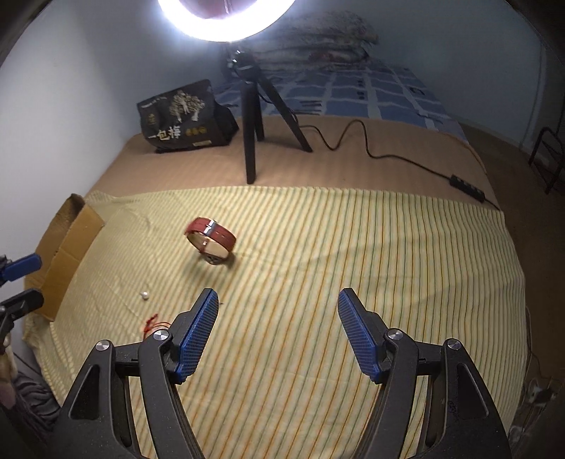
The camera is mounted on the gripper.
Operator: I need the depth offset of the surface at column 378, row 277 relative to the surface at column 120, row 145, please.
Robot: -340 mm.
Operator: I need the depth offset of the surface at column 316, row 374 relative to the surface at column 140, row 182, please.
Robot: -245 mm.
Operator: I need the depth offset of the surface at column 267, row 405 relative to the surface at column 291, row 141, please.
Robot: -232 mm.
